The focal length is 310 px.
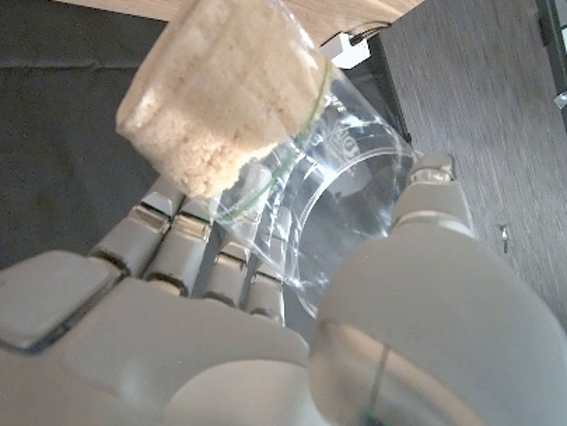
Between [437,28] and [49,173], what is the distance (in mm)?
2098

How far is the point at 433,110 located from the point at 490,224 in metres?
0.70

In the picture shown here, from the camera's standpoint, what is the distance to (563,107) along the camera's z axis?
5.575 feet

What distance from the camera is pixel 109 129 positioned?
433mm

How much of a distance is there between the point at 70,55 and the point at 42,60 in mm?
37

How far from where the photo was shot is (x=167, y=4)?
19.47 inches

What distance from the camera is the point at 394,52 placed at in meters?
2.01

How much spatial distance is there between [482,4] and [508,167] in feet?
2.62

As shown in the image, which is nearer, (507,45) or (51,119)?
(51,119)

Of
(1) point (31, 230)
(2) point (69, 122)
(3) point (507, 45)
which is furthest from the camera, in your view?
(3) point (507, 45)

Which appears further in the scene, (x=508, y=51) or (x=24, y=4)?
(x=508, y=51)

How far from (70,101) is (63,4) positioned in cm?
12.8

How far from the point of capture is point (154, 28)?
51.0 cm

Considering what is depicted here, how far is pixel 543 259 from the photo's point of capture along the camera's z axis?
1.85m

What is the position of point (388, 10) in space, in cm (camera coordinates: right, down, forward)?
(25.3, -45.8, 81.5)

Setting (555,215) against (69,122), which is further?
(555,215)

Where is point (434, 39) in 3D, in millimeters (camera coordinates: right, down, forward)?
(843, -901, 1896)

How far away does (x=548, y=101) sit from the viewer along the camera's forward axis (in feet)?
5.68

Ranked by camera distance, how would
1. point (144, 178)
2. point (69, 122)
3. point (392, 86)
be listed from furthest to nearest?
point (392, 86) → point (144, 178) → point (69, 122)

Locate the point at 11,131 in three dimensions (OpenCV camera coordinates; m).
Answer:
(-0.333, -0.093, 0.354)

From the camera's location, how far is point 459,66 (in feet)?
6.11

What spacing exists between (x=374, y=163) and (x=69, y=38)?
0.49 metres

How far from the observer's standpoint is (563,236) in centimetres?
179.3
